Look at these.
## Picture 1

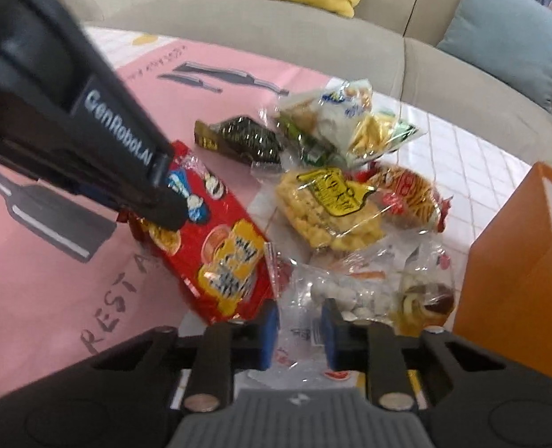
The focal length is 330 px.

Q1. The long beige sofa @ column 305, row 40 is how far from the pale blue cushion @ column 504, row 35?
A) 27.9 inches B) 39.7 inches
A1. A) 27.9 inches

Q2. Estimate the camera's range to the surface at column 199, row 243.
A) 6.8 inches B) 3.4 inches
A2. A) 6.8 inches

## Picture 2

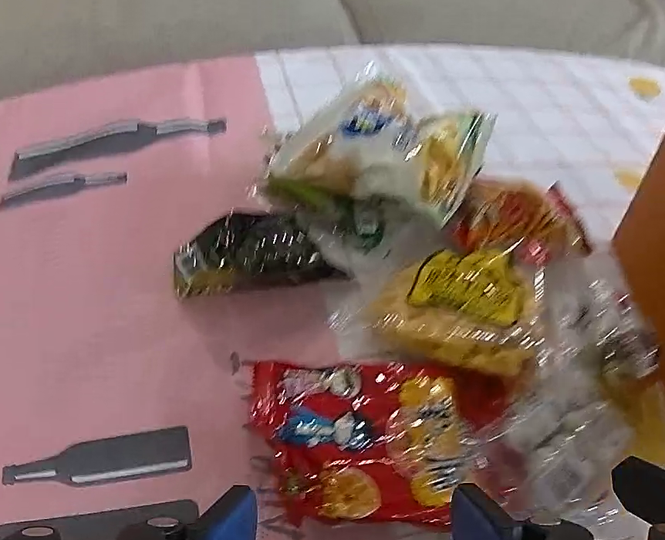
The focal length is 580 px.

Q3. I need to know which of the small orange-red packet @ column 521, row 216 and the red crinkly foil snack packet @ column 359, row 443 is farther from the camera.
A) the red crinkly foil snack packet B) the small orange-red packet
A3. B) the small orange-red packet

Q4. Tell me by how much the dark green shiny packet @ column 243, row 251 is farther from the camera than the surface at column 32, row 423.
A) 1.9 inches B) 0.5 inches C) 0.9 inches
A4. A) 1.9 inches

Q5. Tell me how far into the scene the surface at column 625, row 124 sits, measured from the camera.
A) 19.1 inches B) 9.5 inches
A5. A) 19.1 inches

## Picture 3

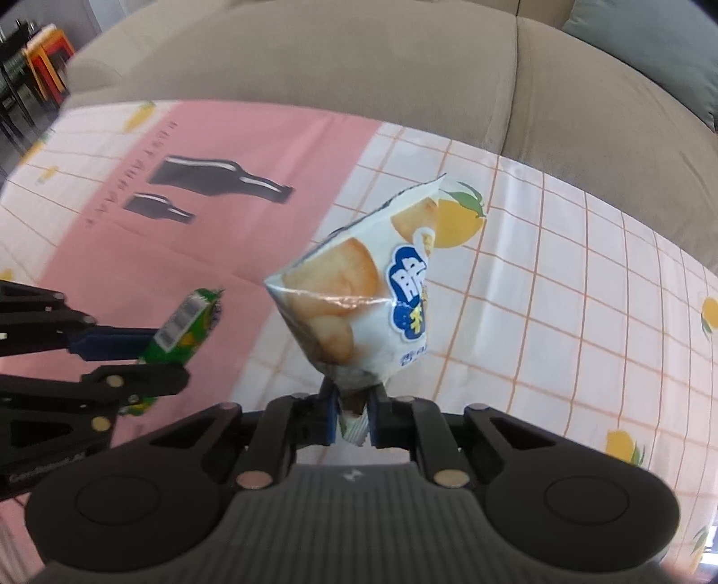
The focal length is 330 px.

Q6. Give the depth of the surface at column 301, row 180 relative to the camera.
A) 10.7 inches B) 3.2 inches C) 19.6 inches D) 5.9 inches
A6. A) 10.7 inches

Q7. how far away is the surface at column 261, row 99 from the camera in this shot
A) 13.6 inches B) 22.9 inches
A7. A) 13.6 inches

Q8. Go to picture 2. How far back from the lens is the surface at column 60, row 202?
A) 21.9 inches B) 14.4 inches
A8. B) 14.4 inches

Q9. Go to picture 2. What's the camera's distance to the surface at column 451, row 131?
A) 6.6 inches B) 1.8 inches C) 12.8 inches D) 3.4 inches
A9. C) 12.8 inches

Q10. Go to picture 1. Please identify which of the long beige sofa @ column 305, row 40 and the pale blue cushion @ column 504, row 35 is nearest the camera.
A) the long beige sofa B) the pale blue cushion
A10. A) the long beige sofa

